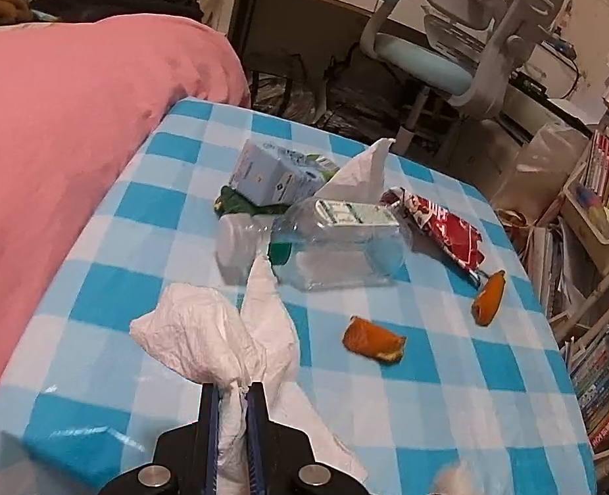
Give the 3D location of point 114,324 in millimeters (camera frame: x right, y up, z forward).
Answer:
(-120, -48, 234)

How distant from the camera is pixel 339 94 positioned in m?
1.557

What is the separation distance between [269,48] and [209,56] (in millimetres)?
1088

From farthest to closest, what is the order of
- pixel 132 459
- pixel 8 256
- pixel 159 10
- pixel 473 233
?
1. pixel 159 10
2. pixel 473 233
3. pixel 8 256
4. pixel 132 459

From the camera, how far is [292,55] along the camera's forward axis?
1.630m

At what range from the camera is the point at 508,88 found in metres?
1.180

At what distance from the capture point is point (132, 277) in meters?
0.268

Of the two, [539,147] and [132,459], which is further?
[539,147]

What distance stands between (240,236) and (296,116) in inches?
53.47

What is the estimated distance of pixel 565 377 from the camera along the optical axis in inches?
13.88

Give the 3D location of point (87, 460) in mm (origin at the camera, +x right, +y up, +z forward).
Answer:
(-107, -108, 164)

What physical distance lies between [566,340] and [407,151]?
0.763 m

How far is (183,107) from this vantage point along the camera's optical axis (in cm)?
50.3

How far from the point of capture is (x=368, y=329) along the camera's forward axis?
28.8cm

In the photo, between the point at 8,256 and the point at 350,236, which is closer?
the point at 8,256

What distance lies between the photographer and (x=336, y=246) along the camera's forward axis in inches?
12.72

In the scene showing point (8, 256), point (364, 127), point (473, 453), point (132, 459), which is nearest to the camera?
point (132, 459)

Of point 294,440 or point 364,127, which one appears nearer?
point 294,440

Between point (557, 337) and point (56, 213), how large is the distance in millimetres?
1096

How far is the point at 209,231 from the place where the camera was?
33.5 cm

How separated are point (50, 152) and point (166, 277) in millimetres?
165

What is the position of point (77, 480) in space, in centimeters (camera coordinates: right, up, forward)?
(-11.6, -12.3, 16.2)

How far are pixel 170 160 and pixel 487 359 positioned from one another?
1.197 feet
